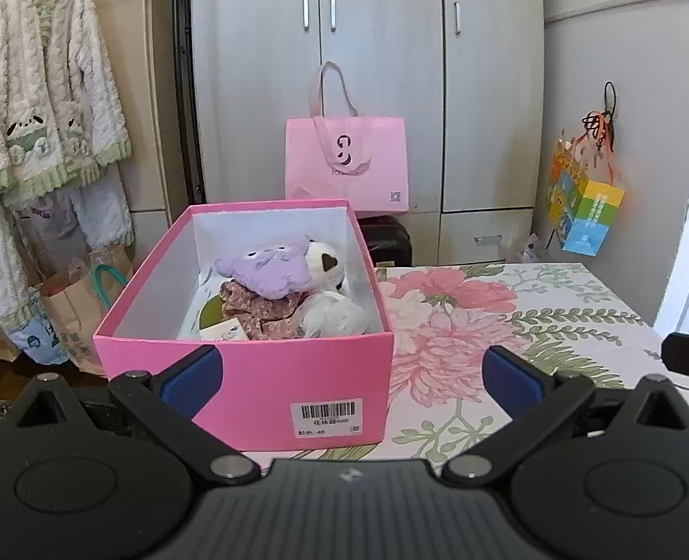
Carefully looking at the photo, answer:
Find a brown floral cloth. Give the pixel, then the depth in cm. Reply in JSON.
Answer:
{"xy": [262, 313], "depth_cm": 38.0}

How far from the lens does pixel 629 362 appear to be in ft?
1.166

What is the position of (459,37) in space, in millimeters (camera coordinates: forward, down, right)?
(964, -679, 327)

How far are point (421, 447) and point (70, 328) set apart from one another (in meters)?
1.057

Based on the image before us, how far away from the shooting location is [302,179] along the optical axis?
39.01 inches

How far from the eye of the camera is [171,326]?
1.288 ft

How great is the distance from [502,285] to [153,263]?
16.80 inches

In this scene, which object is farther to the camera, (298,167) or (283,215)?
(298,167)

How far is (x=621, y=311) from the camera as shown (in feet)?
1.463

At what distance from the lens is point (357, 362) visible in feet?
0.825

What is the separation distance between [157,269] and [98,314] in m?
0.823

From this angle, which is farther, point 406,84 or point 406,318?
point 406,84

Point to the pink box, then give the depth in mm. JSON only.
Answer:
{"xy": [257, 375], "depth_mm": 249}

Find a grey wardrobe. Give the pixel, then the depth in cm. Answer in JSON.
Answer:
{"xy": [371, 54], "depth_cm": 97.0}

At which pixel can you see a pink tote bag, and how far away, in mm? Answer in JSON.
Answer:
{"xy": [347, 162], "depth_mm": 994}

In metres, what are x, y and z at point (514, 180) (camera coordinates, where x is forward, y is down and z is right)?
(1.185, -0.312, 0.542)

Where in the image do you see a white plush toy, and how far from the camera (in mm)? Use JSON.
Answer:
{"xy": [330, 298], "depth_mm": 362}

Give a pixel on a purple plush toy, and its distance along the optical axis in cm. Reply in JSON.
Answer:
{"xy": [265, 268], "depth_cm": 36.8}

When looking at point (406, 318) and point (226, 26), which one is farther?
point (226, 26)

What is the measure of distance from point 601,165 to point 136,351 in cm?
99.4

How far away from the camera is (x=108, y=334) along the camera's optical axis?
9.90 inches

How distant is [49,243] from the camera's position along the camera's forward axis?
1207mm

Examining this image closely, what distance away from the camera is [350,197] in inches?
39.32
